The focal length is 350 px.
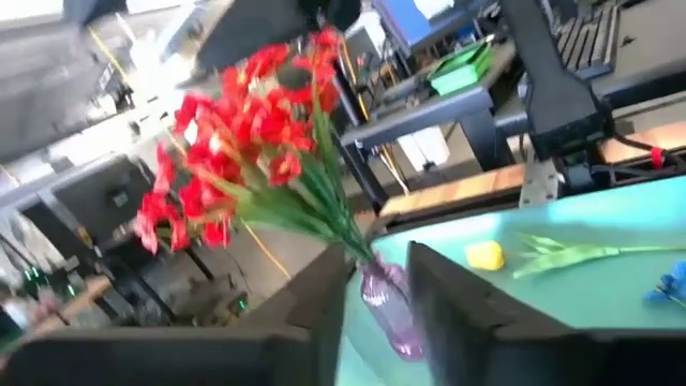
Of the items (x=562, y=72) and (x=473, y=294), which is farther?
(x=562, y=72)

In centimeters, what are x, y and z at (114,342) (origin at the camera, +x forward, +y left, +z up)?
(3.4, 2.3, -1.5)

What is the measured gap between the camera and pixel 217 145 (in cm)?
31.1

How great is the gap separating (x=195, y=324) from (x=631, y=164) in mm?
3098

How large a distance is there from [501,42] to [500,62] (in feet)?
0.701

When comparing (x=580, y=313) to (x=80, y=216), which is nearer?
(x=580, y=313)

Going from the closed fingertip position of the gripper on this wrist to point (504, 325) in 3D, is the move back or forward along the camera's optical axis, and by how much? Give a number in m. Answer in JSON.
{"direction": "back", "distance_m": 0.051}

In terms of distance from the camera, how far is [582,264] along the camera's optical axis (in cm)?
37.5

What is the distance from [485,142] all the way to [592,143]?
1.174 ft

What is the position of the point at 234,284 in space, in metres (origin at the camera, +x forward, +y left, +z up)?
(3.199, 1.033, -0.816)

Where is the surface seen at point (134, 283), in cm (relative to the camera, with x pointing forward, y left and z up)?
(283.5, 174.2, -71.9)

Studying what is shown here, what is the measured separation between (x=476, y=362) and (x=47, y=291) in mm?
3243

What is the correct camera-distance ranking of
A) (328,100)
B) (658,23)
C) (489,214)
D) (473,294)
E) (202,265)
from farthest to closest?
(202,265) > (658,23) > (489,214) > (328,100) > (473,294)

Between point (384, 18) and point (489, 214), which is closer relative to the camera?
point (489, 214)

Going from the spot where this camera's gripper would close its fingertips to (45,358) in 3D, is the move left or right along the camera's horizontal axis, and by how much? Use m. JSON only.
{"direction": "left", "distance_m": 0.041}

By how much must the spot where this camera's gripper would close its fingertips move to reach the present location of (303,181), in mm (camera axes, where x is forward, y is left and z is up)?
(216, 50, 33)

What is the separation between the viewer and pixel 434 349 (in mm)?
82

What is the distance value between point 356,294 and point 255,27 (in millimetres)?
444

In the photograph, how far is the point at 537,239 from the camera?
1.402ft

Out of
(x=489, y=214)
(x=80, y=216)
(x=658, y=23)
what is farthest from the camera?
(x=80, y=216)

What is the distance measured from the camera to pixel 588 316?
1.060 ft

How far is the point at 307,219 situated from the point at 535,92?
31.0cm

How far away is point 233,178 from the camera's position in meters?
0.316

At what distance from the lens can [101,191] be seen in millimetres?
2715

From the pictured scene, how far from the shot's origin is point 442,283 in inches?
3.00

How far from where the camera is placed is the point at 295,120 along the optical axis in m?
0.295

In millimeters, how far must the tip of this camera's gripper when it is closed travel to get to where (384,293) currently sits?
280
